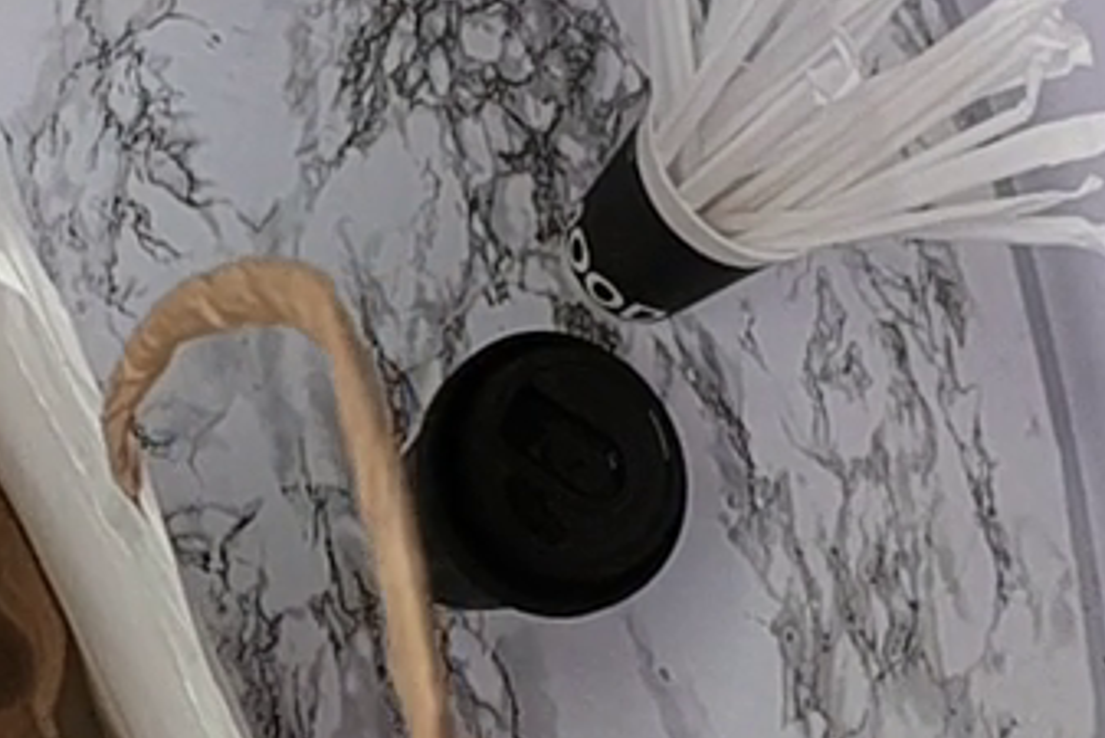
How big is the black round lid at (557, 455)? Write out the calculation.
True size ≈ 8.4 cm
Edges: (524, 337), (601, 605)
Size in the image = √((601 - 524)² + (605 - 337)²) = 279 px
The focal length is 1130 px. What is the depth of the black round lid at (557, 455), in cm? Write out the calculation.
Distance from the camera = focal length × true size / size in the image = 1130 × 8.4 / 279 = 34.0 cm
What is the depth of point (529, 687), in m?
0.428
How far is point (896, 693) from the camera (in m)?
0.480
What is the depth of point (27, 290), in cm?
15.4
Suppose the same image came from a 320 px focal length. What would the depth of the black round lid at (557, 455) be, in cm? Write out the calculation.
Distance from the camera = focal length × true size / size in the image = 320 × 8.4 / 279 = 9.6 cm
